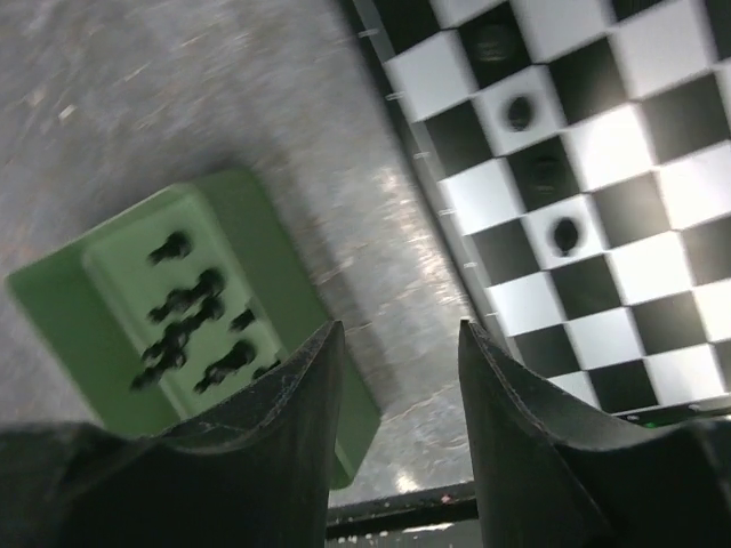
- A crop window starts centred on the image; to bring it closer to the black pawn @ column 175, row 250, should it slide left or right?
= left
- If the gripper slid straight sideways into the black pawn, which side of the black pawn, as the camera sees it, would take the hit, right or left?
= right
